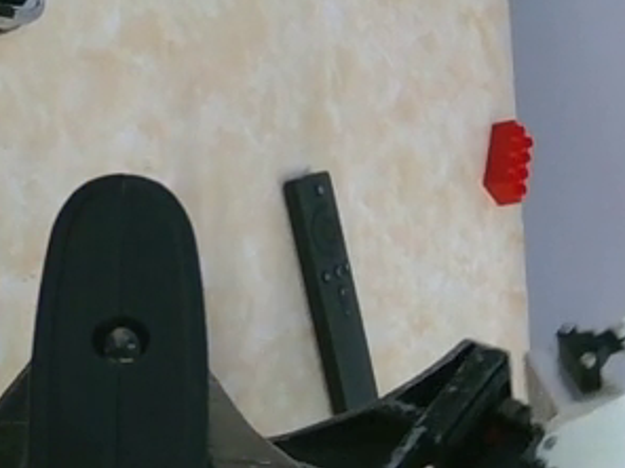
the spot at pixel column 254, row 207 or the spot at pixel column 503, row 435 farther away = the spot at pixel column 254, row 207
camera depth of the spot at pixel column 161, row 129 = 46 centimeters
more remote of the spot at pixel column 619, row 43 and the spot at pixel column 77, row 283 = the spot at pixel column 619, row 43
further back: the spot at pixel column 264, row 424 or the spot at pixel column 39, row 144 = the spot at pixel column 264, row 424
